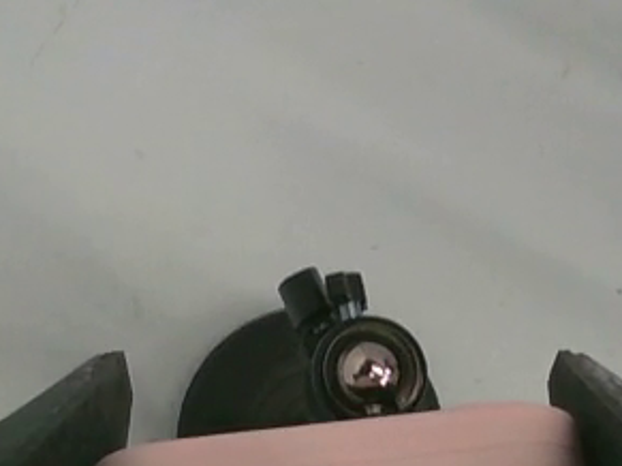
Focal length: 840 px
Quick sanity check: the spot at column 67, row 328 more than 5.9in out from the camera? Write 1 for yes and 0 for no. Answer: 1
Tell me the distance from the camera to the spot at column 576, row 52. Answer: Seen from the camera, the spot at column 576, row 52 lies at a depth of 16.8in.
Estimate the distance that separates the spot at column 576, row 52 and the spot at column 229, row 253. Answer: Going straight from the spot at column 576, row 52 to the spot at column 229, row 253 covers 8.1in.
